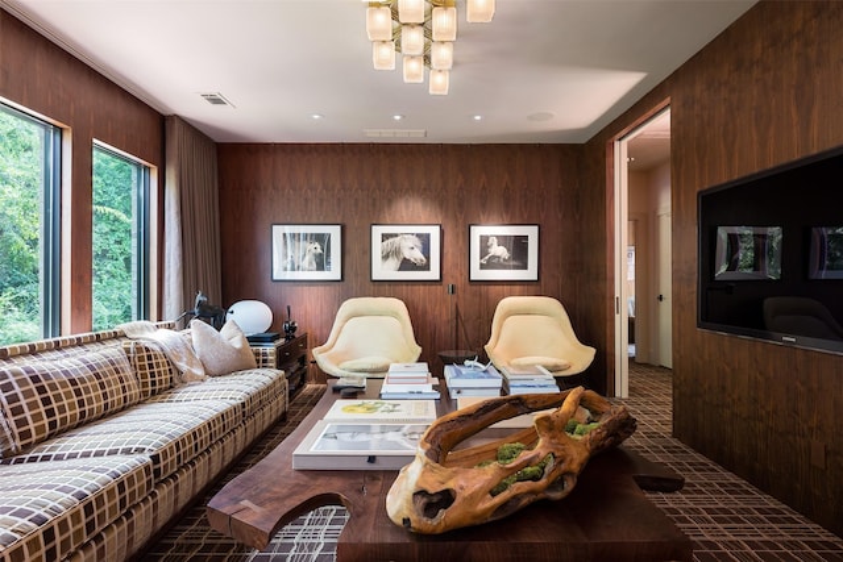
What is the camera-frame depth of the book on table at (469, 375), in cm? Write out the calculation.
Opposite edges: (444, 376), (502, 376)
Actual size across the line of sight ≈ 29.2 cm
Apparent size = 502 - 444 = 58 px
Focal length ≈ 450 px
Depth = focal length × actual size / apparent size = 450 × 29.2 / 58 = 226.6 cm
